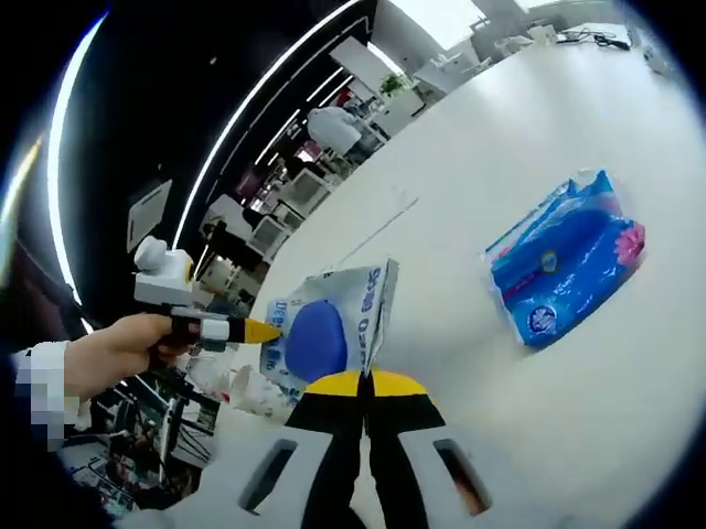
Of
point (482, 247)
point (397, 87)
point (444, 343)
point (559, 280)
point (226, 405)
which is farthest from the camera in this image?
point (397, 87)

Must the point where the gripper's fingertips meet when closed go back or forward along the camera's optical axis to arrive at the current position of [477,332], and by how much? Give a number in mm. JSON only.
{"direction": "forward", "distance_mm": 37}

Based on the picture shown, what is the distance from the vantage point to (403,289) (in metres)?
0.266

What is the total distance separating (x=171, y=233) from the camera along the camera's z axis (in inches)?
143.37

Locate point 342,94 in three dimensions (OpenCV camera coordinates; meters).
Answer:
(-0.501, -4.102, 4.322)

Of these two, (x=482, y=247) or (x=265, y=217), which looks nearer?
(x=482, y=247)

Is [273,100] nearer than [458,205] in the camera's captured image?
No

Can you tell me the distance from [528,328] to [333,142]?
265.0cm

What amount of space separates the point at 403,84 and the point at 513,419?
11.205 feet

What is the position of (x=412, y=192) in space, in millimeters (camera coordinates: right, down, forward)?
(86, -137, 395)

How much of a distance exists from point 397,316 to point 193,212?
6.146 metres

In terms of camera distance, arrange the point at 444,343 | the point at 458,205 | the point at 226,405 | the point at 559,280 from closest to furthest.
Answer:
the point at 559,280
the point at 444,343
the point at 458,205
the point at 226,405

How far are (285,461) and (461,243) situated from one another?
242 millimetres

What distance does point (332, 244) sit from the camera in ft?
1.787

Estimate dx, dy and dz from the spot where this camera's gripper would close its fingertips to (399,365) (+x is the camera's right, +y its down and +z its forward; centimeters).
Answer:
(2.2, 3.4, 7.4)

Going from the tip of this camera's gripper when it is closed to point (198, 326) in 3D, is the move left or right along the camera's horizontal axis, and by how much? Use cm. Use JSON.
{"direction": "left", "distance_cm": 18.5}

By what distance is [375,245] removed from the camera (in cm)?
38.2

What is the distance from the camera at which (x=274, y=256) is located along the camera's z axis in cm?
275.0

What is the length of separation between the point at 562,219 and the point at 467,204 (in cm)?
15.2

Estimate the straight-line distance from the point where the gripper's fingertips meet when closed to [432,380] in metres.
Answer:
0.069

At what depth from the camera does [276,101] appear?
385.9 centimetres

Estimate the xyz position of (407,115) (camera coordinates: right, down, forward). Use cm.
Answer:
(53.1, -187.9, 235.9)

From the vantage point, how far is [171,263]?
0.630 feet

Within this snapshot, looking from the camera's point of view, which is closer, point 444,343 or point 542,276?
point 542,276

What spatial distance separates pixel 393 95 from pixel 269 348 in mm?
3401

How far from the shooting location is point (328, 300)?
0.173 metres

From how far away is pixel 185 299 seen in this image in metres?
0.201
